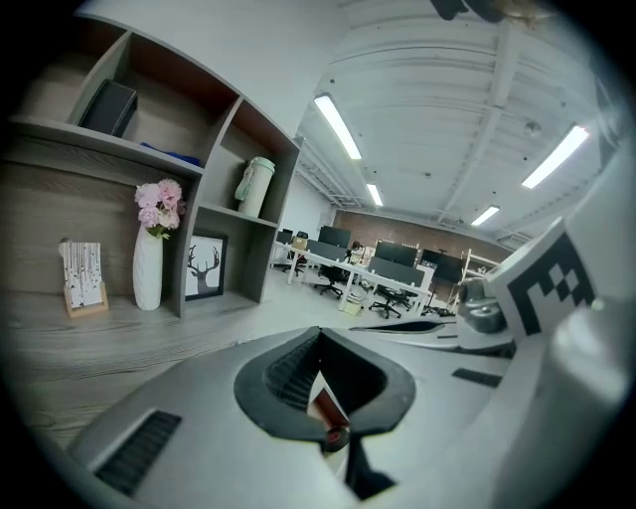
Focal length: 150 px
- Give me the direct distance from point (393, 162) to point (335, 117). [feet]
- Somewhere around 5.4 ft.
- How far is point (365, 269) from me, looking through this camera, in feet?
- About 7.5 ft.
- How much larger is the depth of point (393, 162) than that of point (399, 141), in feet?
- Close to 1.9 ft.
